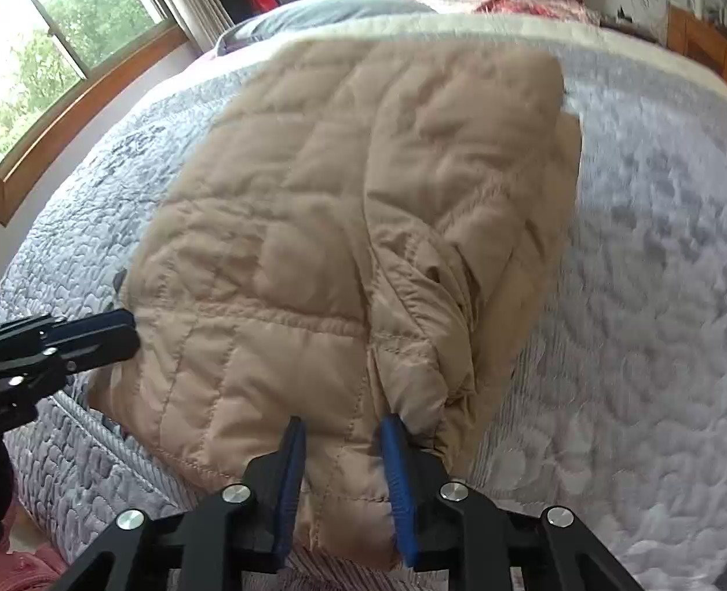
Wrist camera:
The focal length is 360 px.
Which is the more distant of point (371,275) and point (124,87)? Point (124,87) is further.
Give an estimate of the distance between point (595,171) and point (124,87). That's roughly 189.6 cm.
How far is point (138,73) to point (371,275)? Around 194.6 cm, point to point.
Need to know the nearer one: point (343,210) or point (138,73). Point (343,210) is closer.
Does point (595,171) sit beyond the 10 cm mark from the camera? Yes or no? yes
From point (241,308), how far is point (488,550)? Looks like 13.0 cm.
